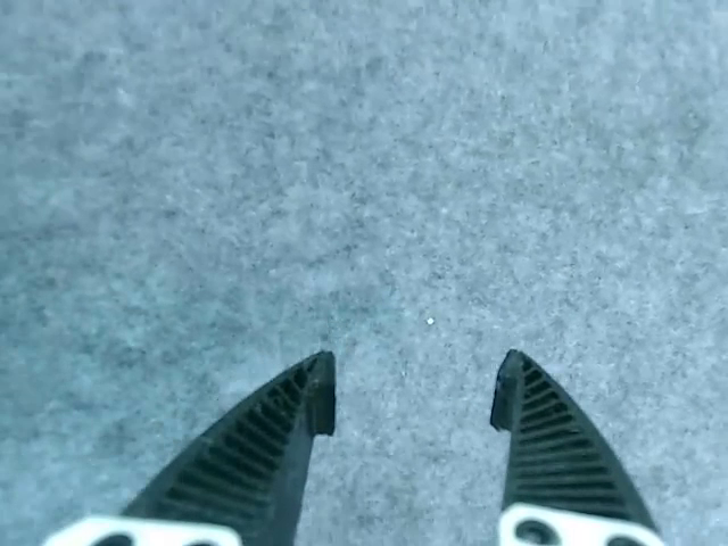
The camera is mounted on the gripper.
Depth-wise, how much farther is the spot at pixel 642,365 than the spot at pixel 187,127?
Estimated 4 cm.
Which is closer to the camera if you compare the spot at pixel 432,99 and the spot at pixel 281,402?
The spot at pixel 281,402 is nearer the lens.
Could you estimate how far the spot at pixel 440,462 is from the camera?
The depth is 16 cm.
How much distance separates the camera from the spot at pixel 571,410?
10 cm, roughly.
